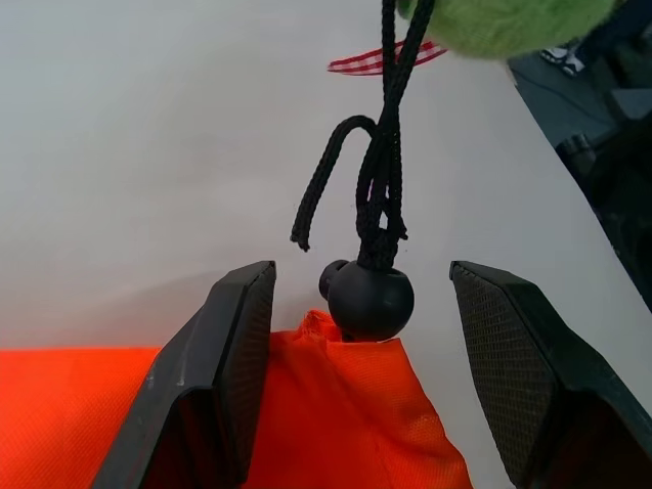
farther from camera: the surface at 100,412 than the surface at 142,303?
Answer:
No
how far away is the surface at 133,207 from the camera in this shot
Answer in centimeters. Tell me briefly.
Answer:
It's 11.1cm away.
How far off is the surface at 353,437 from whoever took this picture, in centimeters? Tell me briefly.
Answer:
9.0cm, roughly.
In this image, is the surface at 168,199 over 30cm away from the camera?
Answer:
No
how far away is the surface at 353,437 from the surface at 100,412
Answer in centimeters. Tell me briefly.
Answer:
That's roughly 5.2cm.
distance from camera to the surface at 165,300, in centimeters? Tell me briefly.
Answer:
Approximately 9.9cm.
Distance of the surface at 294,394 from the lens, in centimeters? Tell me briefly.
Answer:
About 9.3cm from the camera.
